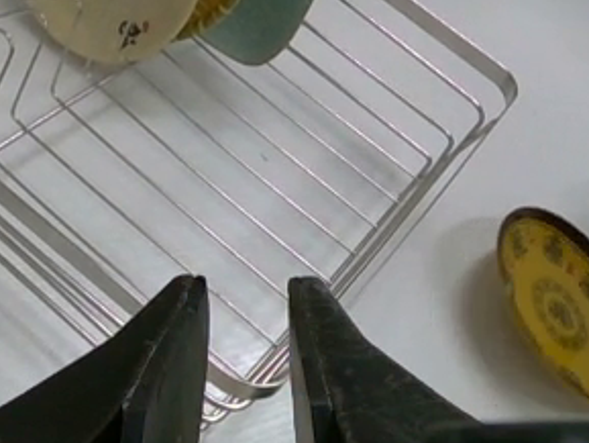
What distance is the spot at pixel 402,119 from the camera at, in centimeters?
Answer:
Roughly 62.4 cm
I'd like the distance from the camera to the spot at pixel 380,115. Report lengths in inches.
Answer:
Roughly 24.3 in
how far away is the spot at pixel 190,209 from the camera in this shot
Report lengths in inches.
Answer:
Roughly 19.7 in
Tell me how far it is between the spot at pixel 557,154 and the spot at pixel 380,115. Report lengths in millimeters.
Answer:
Roughly 165 mm
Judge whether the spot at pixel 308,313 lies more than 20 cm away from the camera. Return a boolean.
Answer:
False
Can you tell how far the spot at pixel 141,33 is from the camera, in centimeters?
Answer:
Roughly 50.9 cm
